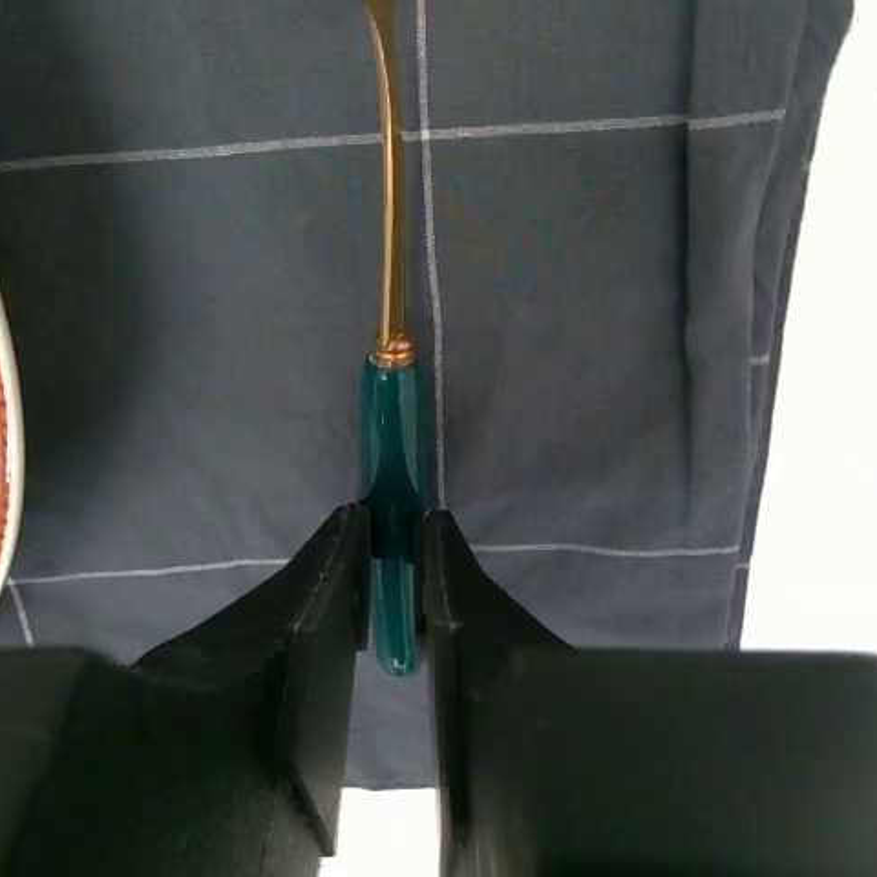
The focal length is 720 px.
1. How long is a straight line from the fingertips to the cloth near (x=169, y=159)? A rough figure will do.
8 cm.
